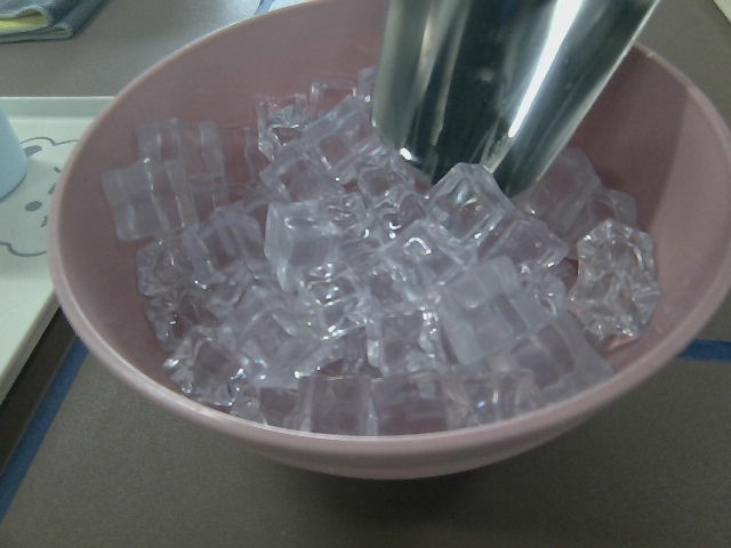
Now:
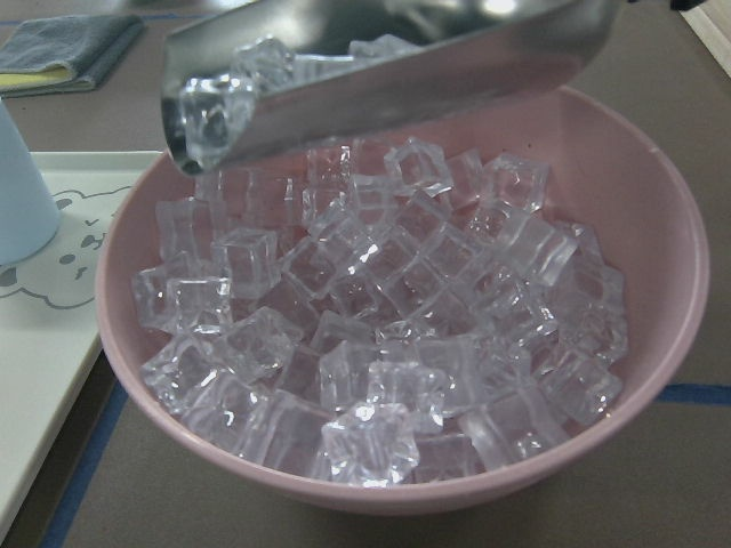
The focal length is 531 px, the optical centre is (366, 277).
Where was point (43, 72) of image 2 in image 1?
[18, 18]
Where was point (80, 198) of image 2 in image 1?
[50, 144]
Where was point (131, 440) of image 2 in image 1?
[93, 390]
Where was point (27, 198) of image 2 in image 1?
out of view
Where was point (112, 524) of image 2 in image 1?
[68, 476]
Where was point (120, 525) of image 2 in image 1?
[76, 478]
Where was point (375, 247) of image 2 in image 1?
moved
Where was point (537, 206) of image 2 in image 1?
moved
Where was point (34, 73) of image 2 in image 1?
[8, 19]
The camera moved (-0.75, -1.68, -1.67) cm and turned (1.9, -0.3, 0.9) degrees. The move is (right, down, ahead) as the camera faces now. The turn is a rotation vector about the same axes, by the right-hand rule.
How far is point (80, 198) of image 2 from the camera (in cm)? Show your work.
In image 1: (50, 144)
Lens distortion: small
Corrected for the turn = (50, 144) rotated by (-1.9, 0.3, -0.9) degrees = (54, 168)
Parallax in y = 168 − 198 = -30 px
Pixels from centre = 168 − 277 = -109 px
Depth = (focal length × move down − pixels from centre × move ahead) / parallax = (531 × (-1.68) − (-109) × (-1.67)) / (-30) = (-892.08 − 182.03) / (-30) = -1074.11 / (-30) = 35.8 cm
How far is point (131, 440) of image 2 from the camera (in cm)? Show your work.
In image 1: (93, 390)
Lens distortion: small
Corrected for the turn = (93, 390) rotated by (-1.9, 0.3, -0.9) degrees = (96, 413)
Parallax in x = 96 − 131 = -35 px
Pixels from centre = 96 − 366 = -270 px
Depth = (focal length × move right − pixels from centre × move ahead) / parallax = (531 × (-0.75) − (-270) × (-1.67)) / (-35) = (-398.25 − 450.9) / (-35) = -849.15 / (-35) = 24.3 cm
